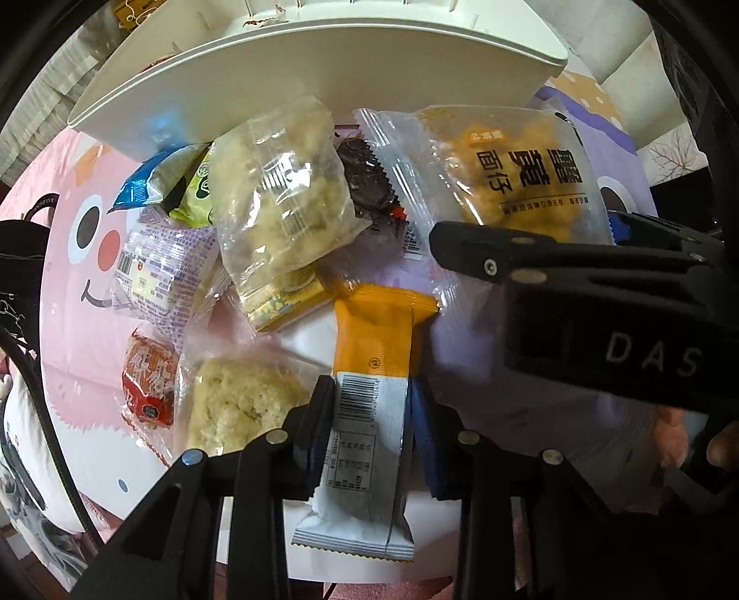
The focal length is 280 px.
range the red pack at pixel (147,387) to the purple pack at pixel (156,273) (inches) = 2.5
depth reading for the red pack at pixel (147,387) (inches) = 4.6
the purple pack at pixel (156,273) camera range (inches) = 4.4
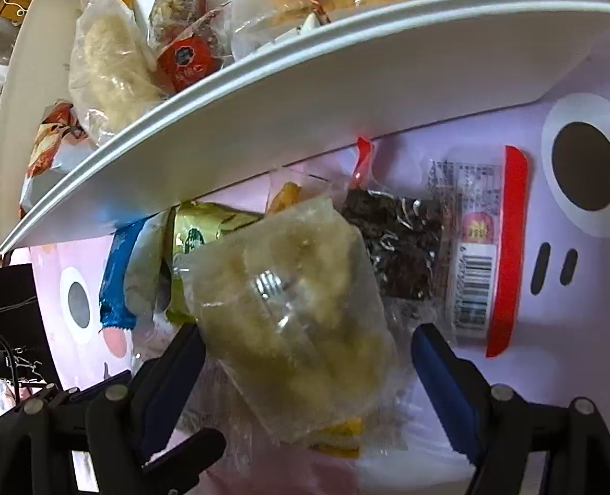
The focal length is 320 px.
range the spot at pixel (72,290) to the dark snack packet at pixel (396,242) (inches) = 10.8
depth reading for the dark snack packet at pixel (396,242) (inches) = 4.5
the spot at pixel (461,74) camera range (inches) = 2.8
